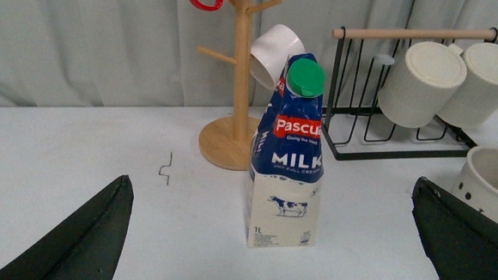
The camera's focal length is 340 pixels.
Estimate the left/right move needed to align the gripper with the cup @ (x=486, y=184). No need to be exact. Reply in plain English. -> About 25 centimetres right, I think.
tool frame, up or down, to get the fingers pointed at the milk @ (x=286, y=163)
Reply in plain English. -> Go down.
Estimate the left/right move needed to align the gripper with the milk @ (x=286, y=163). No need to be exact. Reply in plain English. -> About 4 centimetres right, I think.
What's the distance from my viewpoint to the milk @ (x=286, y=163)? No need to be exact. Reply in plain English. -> That's 30 centimetres.
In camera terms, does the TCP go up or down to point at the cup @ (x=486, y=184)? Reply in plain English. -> Down, in the image.
